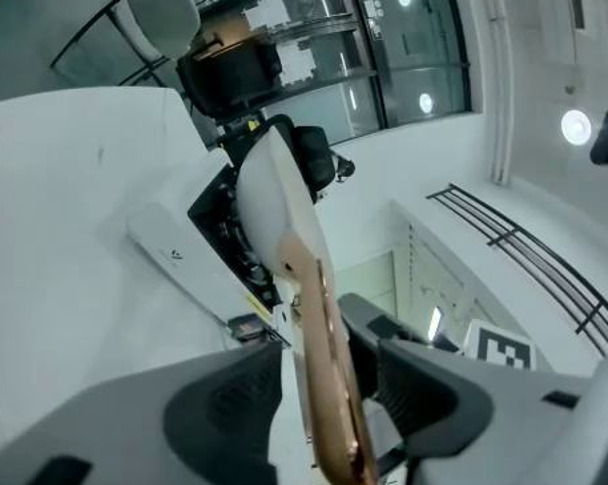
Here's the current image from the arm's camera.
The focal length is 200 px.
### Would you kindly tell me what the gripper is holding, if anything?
A long tan and white object

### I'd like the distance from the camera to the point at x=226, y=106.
157 cm

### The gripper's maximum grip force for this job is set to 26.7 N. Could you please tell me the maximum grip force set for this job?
26.7 N

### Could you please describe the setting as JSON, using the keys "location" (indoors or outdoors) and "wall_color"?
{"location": "indoors", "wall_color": "white"}

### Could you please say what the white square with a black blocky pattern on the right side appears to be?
It appears to be a fiducial marker, like an AprilTag or ArUco tag.

